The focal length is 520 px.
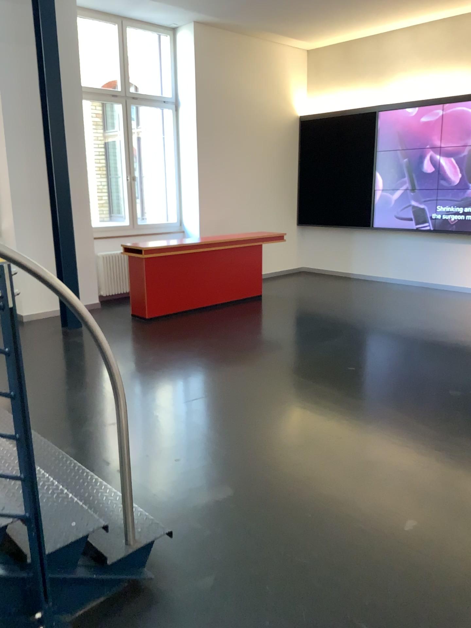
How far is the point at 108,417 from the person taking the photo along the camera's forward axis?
374 cm

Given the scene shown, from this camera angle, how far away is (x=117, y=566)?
2041 millimetres

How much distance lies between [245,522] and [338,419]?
1.33 metres

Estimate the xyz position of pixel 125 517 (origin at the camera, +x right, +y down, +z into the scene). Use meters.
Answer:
(-0.44, 0.84, 2.09)

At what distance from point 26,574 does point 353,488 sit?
1.68 metres

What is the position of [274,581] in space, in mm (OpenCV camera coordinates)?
(164, 1120, 2139)

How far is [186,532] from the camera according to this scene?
2.44 m

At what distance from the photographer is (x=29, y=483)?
162 centimetres

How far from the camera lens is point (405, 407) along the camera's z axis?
3818 mm

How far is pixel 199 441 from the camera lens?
3.33m

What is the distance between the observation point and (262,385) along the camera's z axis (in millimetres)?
4238

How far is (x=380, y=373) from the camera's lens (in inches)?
177

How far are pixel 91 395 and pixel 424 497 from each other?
2.61m

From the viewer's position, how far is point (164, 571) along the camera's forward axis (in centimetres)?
220

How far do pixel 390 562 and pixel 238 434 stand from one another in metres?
1.37

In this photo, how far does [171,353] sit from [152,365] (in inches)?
13.0

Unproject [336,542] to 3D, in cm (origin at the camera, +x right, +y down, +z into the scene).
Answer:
(46, 106, 237)
